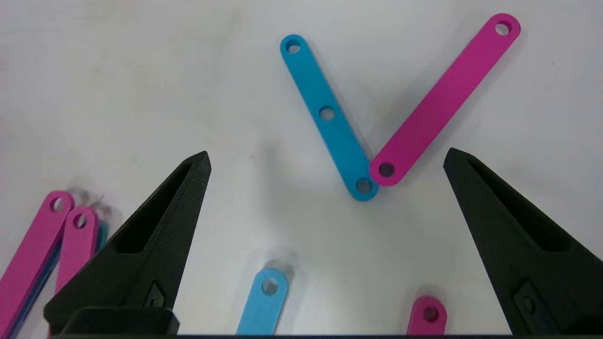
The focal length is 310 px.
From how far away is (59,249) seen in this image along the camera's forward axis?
7.72 inches

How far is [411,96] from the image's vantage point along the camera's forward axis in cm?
19.6

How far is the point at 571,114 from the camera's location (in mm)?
187

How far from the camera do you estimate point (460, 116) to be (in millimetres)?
192

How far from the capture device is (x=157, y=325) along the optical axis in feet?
0.20

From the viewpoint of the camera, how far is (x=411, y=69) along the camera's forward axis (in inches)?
7.81

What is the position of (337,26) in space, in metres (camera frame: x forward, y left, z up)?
(0.207, -0.023, 0.100)

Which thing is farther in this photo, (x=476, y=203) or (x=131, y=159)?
(x=131, y=159)

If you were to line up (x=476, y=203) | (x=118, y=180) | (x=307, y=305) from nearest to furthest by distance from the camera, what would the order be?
(x=476, y=203) < (x=307, y=305) < (x=118, y=180)

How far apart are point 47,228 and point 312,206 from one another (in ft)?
0.55

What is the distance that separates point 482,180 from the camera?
0.10m

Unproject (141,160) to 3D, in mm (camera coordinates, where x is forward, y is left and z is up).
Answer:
(205, 109, 9)

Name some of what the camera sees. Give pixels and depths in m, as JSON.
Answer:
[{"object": "loose blue bar", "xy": [328, 116], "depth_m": 0.195}]

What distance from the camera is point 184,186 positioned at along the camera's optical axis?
10.1 cm

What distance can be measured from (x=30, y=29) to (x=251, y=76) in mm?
174

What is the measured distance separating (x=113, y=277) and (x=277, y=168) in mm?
131

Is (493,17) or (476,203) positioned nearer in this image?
(476,203)

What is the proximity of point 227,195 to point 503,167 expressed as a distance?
0.563ft
